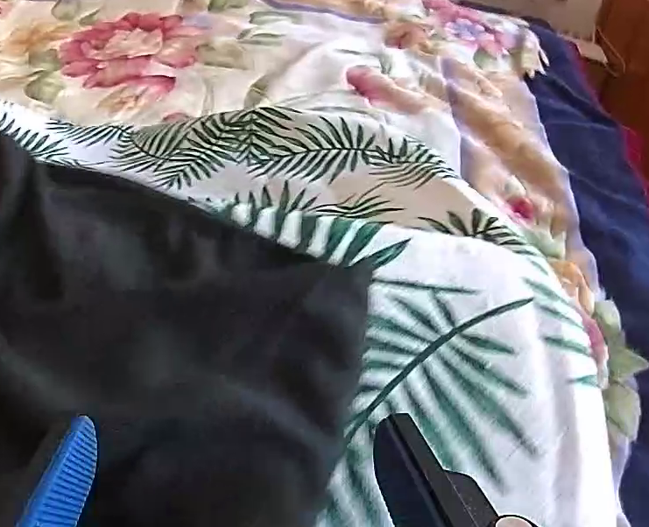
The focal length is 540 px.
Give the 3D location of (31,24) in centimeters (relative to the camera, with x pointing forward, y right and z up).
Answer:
(84.8, -52.5, 45.9)

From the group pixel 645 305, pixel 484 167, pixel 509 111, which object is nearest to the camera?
pixel 645 305

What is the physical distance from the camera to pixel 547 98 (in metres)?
0.81

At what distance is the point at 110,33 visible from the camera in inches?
32.37

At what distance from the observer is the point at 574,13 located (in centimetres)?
156.8

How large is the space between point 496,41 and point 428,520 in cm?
100.6

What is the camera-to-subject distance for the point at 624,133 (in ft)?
2.49

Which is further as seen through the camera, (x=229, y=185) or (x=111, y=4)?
(x=111, y=4)

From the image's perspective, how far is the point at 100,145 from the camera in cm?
48.7

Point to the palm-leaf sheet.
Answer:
(459, 354)

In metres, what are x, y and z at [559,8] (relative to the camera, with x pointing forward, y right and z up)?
(1.565, 0.807, 0.838)

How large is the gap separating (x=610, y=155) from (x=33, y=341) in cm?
77.9

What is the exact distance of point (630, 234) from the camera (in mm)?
604

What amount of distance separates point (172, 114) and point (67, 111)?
0.474 feet

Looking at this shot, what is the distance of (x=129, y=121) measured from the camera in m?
0.64

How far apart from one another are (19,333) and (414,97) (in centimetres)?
68.0

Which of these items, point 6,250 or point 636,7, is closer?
point 6,250

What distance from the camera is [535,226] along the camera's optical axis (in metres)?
0.60
